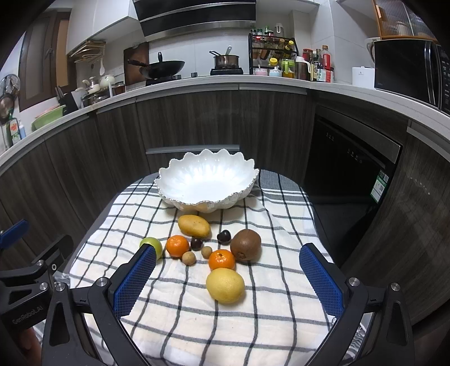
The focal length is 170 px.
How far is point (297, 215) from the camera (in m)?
0.408
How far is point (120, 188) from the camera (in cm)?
117.8
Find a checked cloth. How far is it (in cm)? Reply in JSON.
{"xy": [278, 324], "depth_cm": 20.3}
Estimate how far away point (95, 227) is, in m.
0.940
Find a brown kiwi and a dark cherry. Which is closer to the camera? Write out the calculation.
Brown kiwi: pixel (246, 243), depth ≈ 29.3 cm
Dark cherry: pixel (224, 238), depth ≈ 34.3 cm
Depths: 29.3 < 34.3
Answer: brown kiwi
